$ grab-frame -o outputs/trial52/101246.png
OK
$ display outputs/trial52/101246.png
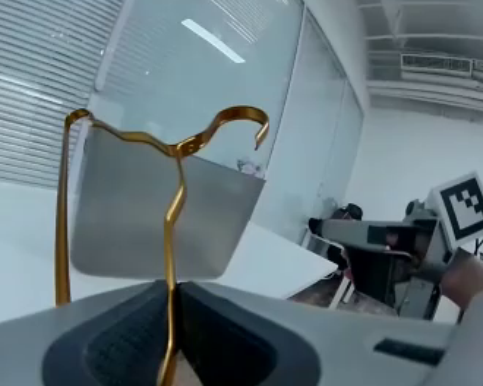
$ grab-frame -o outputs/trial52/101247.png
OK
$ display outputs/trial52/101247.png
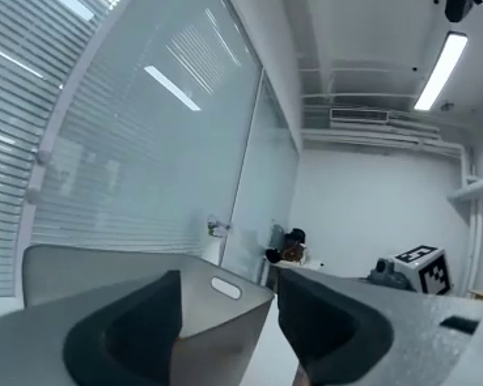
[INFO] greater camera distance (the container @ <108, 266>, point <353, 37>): Point <353, 37>
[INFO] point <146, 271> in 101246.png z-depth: 34.8 centimeters
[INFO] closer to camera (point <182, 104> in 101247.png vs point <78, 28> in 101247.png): Point <78, 28> in 101247.png
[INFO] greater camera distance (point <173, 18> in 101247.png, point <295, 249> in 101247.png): Point <295, 249> in 101247.png
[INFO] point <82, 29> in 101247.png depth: 34.2 centimeters
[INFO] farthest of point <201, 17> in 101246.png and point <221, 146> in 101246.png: Point <221, 146> in 101246.png
